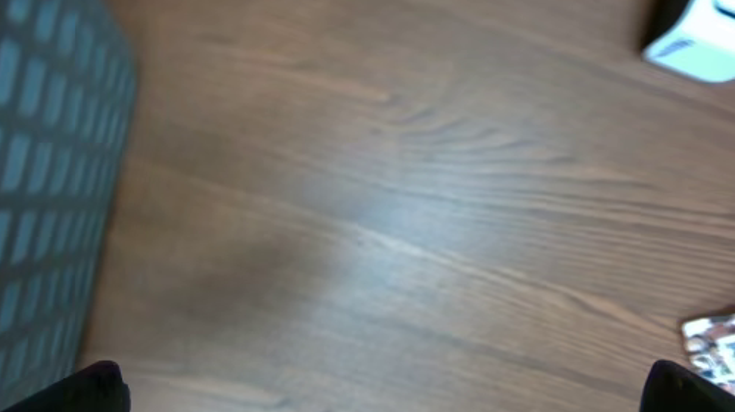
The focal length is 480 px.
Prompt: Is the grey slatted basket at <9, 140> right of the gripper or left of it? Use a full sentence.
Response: The side of the gripper that the grey slatted basket at <9, 140> is on is the left.

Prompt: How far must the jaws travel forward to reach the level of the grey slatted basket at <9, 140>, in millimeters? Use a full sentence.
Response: The grey slatted basket at <9, 140> lies ahead of the gripper tips, along the gripper axis, by 134 millimeters.

